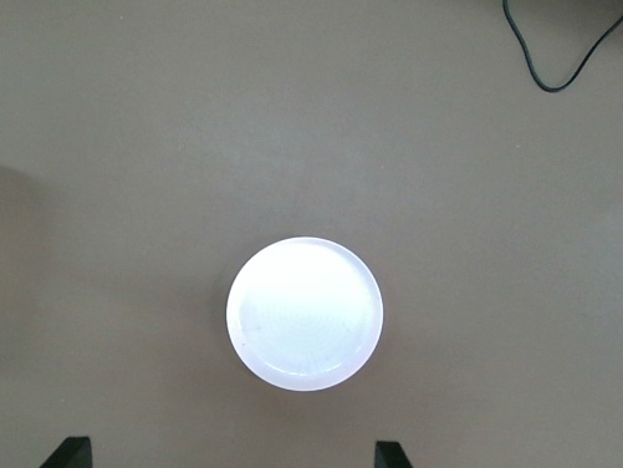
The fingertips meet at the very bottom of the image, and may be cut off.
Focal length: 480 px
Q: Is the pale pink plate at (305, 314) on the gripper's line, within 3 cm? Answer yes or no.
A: No
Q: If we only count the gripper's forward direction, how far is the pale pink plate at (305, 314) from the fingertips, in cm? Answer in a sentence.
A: I'd say 41.3 cm.
